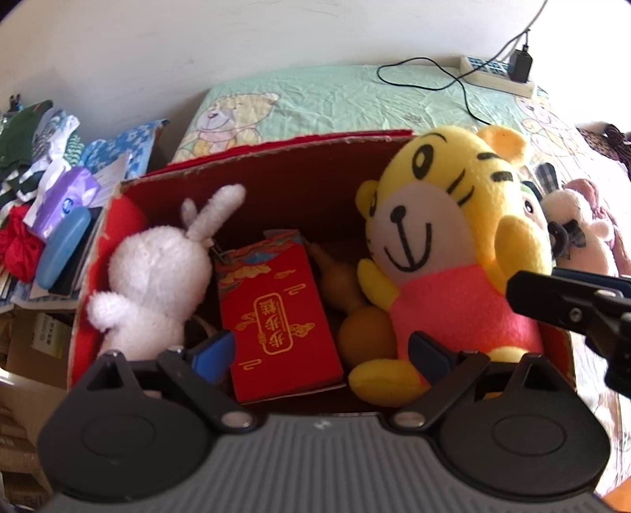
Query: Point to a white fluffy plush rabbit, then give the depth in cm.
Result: (158,276), 16.3 cm
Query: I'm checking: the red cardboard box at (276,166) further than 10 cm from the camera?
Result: yes
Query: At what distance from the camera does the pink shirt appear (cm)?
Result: ~13.9 cm
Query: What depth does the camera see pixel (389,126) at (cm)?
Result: ~40.2 cm
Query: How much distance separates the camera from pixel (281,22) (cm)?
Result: ~42.7 cm
